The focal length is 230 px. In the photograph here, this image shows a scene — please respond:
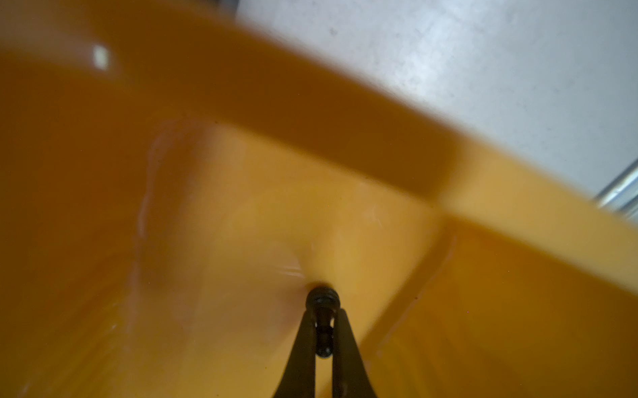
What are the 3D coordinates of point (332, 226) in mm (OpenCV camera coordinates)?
(6, 11, 93)

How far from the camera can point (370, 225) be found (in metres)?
0.094

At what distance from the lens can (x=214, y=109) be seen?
0.073 metres

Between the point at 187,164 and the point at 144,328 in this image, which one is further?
the point at 144,328

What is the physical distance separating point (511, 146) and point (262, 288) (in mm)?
118

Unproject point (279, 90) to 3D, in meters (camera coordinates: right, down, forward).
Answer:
(-0.013, -0.033, 0.073)

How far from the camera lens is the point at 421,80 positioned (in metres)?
0.075

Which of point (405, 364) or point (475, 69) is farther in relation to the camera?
point (405, 364)

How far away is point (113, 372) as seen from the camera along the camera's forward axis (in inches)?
4.62

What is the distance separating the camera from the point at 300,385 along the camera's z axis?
62 mm

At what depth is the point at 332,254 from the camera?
0.100 m

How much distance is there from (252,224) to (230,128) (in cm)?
3.5

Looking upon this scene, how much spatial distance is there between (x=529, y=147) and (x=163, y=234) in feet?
0.483

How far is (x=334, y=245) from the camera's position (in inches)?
3.83

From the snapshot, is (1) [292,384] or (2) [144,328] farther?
(2) [144,328]

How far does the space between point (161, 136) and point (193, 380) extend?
0.137 metres

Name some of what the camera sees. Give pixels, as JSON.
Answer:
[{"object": "yellow tray", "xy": [344, 113]}]

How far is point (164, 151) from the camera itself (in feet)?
0.257
